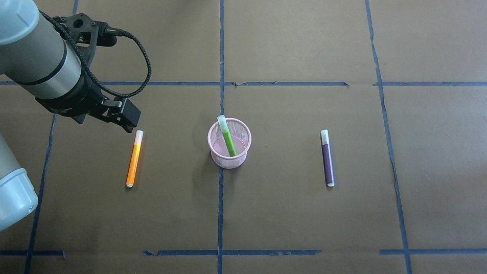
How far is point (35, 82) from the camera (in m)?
0.41
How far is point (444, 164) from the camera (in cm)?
82.7
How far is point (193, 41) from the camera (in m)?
0.94
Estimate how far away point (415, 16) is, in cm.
97.8
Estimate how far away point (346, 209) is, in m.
0.79
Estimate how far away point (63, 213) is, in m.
0.78
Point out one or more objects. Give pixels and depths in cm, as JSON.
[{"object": "green highlighter pen", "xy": [222, 120], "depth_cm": 75.2}, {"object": "purple highlighter pen", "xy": [328, 161], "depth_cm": 81.8}, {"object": "orange highlighter pen", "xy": [138, 137], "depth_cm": 84.1}]
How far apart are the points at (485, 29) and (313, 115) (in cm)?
55.0
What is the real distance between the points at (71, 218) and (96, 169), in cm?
11.5
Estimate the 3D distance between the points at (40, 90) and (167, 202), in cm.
43.1
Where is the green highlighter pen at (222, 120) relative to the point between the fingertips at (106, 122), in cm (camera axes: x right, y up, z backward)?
20.0, 0.6, -12.7
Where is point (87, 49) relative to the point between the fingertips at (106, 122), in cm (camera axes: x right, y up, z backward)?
2.6, 9.6, 14.7
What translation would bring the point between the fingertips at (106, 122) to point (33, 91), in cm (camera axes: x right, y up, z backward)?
-2.1, 3.6, 19.2
